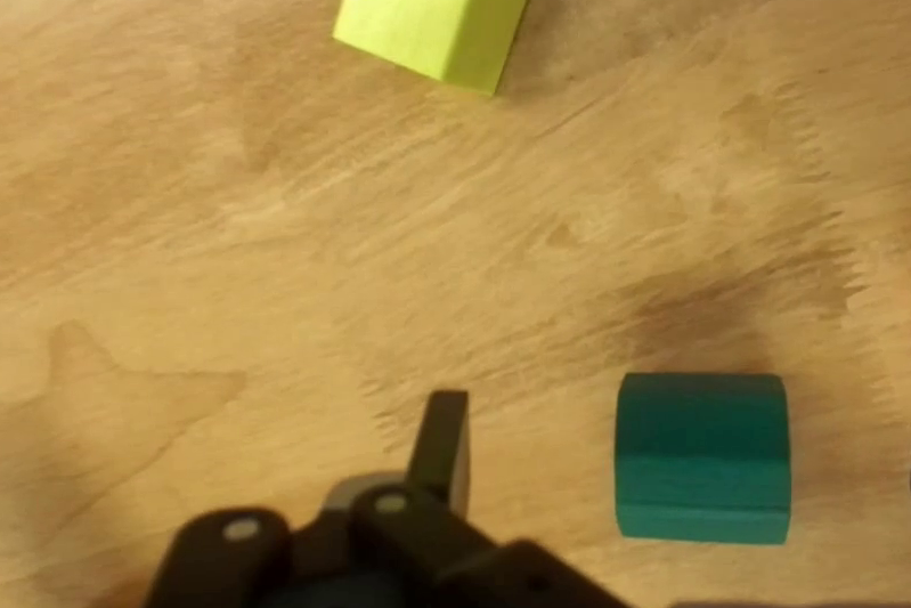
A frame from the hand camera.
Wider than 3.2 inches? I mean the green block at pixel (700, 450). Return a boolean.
false
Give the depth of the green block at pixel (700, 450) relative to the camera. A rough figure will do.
approximately 7 inches
